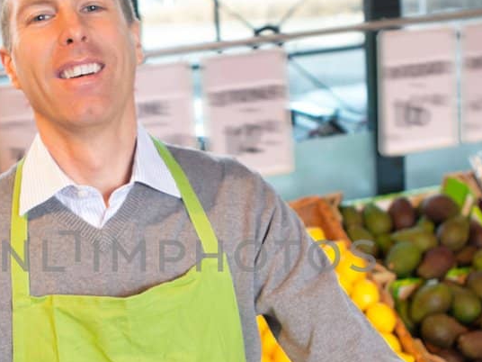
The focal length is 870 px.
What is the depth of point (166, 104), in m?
2.723
